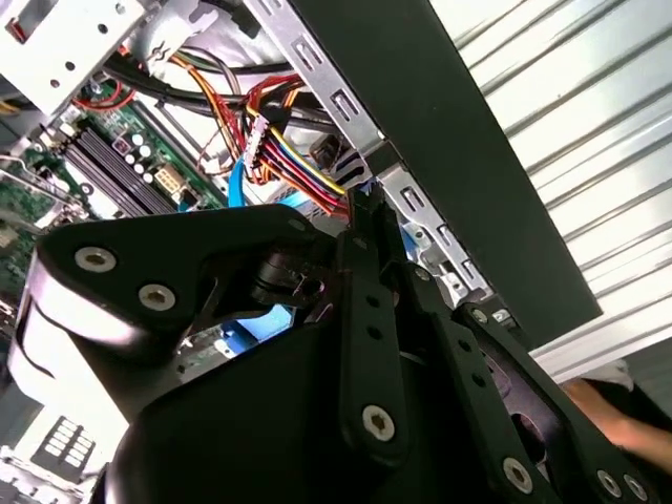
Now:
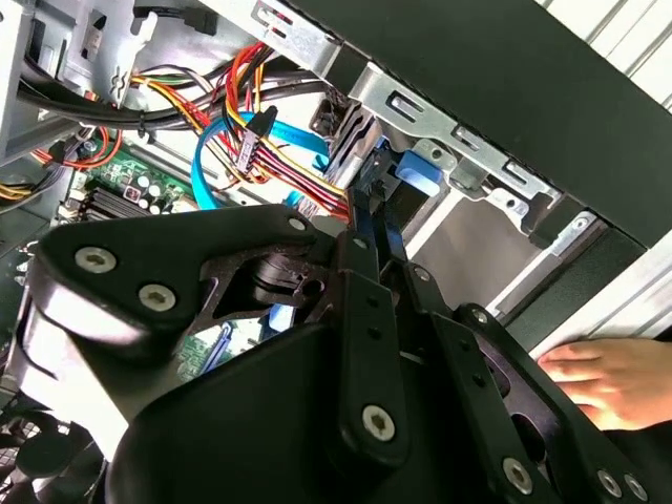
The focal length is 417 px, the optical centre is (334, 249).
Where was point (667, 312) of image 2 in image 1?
hidden
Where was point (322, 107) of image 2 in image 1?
[328, 139]
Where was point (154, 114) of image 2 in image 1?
[180, 92]
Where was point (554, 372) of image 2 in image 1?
hidden
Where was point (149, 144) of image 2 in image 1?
[155, 108]
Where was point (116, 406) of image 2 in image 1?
on the gripper
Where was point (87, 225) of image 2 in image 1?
on the gripper
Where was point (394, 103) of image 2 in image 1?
[405, 194]
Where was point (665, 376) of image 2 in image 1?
hidden
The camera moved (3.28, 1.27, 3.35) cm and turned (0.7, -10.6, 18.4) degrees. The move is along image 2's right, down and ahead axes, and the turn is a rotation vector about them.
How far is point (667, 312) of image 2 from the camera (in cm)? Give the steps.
Same point in image 1: hidden, so can't triangulate
Depth by eye ≈ 38.5 cm
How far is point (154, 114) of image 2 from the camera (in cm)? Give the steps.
Same point in image 1: (180, 92)
Lens distortion: small
With the camera's turn undone = (180, 92) rotated by (-0.7, 10.6, -18.4) degrees = (225, 148)
Parallax in x = 225 − 154 = 71 px
Pixels from centre = 225 − 334 = -109 px
Depth = (focal length × move right − pixels from centre × move ahead) / parallax = (417 × 3.28 − (-109) × 3.35) / 71 = (1367.76 − (-365.15)) / 71 = 1732.91 / 71 = 24.4 cm
